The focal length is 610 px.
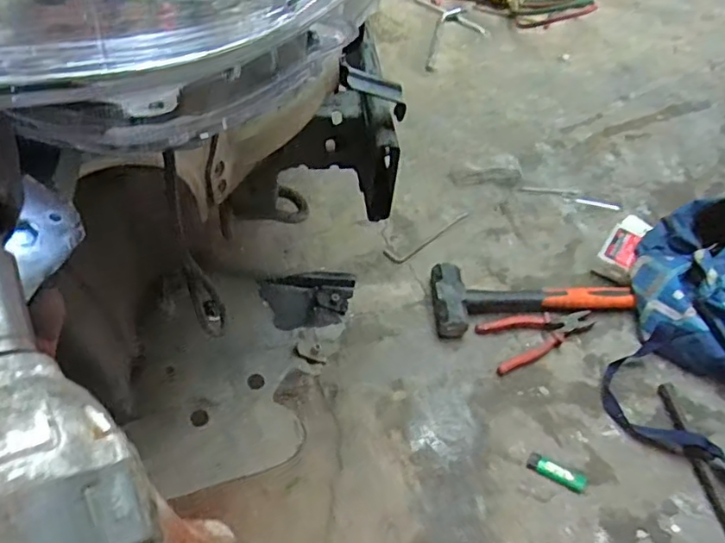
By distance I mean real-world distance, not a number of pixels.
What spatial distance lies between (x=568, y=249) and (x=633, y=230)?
120 mm

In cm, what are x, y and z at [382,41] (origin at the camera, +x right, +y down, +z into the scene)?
(5.1, -57.9, 153.1)

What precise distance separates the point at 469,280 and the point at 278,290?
16.92 inches

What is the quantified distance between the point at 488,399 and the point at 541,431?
0.287 feet

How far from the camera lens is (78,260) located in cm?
54.6

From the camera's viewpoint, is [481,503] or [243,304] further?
[481,503]

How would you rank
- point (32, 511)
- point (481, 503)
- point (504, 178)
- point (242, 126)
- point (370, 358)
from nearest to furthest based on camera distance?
point (32, 511)
point (242, 126)
point (481, 503)
point (370, 358)
point (504, 178)

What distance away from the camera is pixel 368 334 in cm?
98.5

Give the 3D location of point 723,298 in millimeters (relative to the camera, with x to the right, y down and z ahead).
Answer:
(607, 46, 1021)

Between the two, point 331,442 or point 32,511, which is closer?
point 32,511

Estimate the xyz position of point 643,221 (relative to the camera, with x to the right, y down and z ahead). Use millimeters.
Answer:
(516, -93, 1116)

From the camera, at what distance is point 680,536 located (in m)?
0.831

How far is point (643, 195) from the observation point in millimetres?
1165

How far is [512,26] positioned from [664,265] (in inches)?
31.73

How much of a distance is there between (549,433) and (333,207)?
0.540 metres

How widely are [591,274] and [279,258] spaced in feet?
1.823

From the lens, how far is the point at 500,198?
3.822ft

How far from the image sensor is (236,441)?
0.627 metres

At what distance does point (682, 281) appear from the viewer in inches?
39.20

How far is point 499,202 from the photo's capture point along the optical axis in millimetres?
1163

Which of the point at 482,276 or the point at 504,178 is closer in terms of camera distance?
the point at 482,276

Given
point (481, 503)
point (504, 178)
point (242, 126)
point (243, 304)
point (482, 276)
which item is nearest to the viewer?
point (242, 126)

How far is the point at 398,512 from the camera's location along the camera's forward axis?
81.6cm
